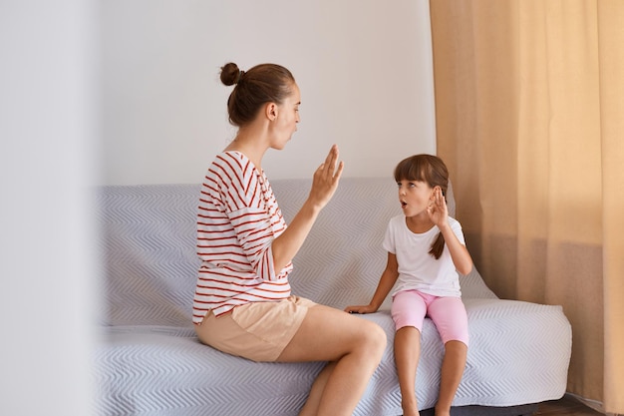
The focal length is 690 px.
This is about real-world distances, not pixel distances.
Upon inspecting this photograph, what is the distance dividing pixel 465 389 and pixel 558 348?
354mm

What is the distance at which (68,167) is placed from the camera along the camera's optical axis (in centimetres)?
37

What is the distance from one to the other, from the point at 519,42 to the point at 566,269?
800mm

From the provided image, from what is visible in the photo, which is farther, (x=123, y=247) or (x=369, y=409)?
(x=123, y=247)

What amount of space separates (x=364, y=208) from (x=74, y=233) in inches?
86.2

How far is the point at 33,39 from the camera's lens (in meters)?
0.37

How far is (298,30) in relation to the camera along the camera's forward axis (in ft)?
9.37

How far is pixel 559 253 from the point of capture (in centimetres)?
228

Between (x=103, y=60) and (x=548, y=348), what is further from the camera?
(x=103, y=60)

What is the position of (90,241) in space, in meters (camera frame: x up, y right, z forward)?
(-0.02, -0.13, 0.40)

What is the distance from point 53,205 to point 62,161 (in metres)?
0.02

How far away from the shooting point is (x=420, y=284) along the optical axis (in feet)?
6.82

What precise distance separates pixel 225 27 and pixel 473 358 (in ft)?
5.29

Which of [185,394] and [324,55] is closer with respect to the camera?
[185,394]

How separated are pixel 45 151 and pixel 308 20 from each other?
8.58 feet

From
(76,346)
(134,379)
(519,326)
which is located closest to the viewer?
(76,346)

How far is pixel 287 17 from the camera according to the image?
283 centimetres

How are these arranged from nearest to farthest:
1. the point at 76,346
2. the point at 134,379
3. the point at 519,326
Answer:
the point at 76,346
the point at 134,379
the point at 519,326

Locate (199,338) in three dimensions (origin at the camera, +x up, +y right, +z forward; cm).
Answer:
(-34, -30, 181)

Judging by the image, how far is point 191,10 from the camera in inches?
106

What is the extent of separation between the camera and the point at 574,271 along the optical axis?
223 cm

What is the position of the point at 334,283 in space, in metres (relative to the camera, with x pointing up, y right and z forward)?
(-0.26, 0.08, 2.38)

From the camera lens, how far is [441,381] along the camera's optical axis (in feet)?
6.12
